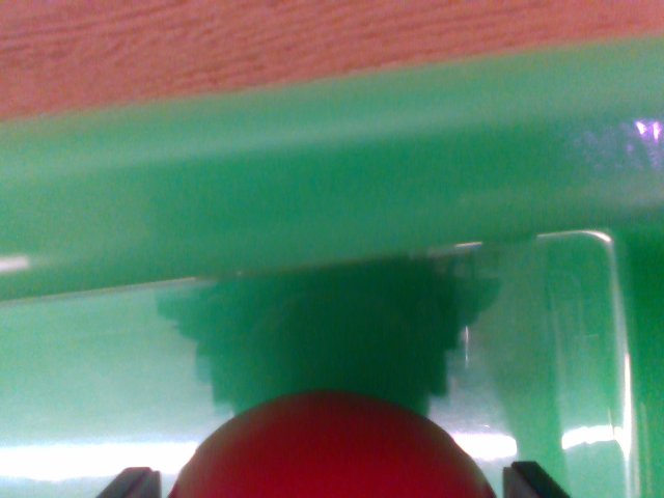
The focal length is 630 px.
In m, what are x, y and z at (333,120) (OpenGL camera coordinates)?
(-0.001, 0.035, -0.165)

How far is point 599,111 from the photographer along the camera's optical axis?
16.7 centimetres

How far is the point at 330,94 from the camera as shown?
0.546ft

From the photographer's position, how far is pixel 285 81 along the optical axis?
0.548 ft

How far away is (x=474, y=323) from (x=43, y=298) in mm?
117

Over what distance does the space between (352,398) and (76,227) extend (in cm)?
8.7

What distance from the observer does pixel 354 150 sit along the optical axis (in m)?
0.17

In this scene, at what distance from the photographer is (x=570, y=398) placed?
0.585 ft

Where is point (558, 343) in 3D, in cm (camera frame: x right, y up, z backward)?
(6.1, -2.4, -17.6)

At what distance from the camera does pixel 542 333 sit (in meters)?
0.17

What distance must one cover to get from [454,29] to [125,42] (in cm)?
8.5

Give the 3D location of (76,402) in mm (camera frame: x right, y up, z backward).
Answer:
(-72, -41, -177)

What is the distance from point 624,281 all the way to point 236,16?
0.12m

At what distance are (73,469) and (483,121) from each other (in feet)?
0.49

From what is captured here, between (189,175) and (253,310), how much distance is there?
0.04 meters

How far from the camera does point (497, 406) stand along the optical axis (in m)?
0.18

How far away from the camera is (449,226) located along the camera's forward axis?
0.17m

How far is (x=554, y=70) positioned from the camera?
0.17m
